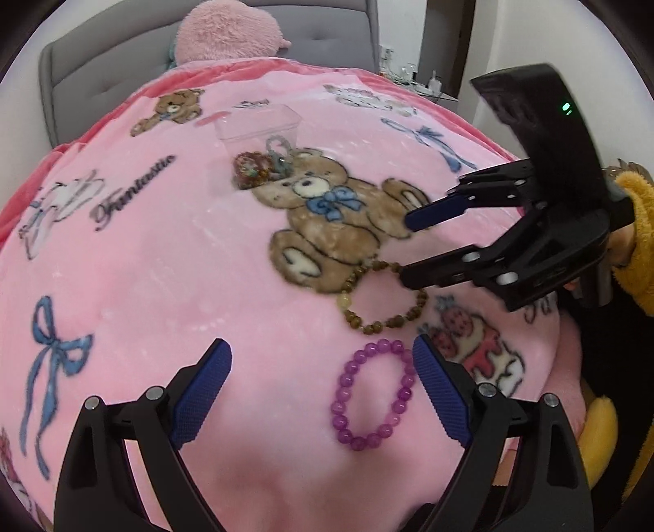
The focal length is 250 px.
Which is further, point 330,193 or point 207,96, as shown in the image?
point 207,96

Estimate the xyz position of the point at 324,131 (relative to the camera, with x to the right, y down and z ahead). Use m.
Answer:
(0.001, -0.235, 0.365)

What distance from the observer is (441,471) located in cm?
11.3

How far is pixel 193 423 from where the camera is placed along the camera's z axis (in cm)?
6.8

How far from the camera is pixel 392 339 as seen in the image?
17.1 centimetres

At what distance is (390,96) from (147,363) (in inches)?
31.13

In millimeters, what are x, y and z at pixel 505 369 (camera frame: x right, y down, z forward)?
(148, 77, 156)

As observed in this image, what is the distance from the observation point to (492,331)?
176 mm

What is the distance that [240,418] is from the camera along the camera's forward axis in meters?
0.13

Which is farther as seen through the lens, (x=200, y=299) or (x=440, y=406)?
(x=200, y=299)

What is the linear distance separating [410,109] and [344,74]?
13.66 inches

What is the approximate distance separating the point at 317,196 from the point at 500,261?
0.657ft

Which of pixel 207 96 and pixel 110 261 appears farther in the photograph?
pixel 207 96

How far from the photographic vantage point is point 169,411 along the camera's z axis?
0.197ft

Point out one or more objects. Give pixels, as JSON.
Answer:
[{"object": "purple bead bracelet", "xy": [374, 395]}, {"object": "yellow fuzzy sleeve", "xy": [638, 229]}, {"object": "fluffy pink plush", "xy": [229, 32]}, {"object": "clear plastic container", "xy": [261, 131]}, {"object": "grey padded headboard", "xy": [101, 74]}]

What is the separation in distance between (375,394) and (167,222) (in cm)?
25.6

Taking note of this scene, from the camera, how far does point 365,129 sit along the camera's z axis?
1.230 ft

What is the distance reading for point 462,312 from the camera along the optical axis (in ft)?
0.61
